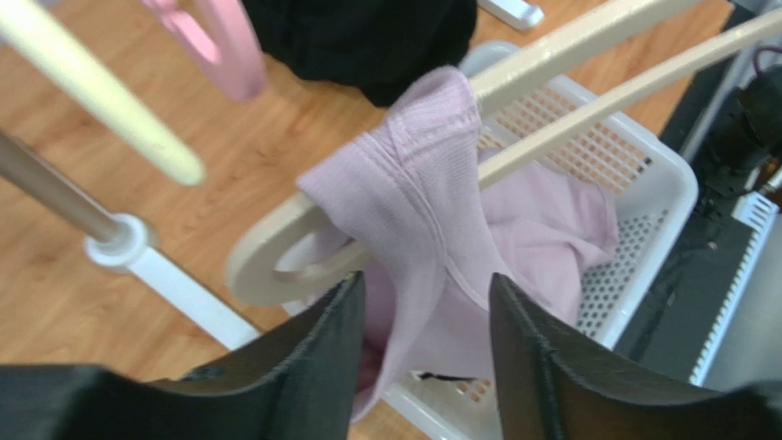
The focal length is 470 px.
Carrying the white basket at [614, 155] to the black garment at [363, 21] means a horizontal move to the left in the frame.
Sliding the black garment at [363, 21] over to the white basket at [614, 155] would move it in the image in this vertical direction: down.
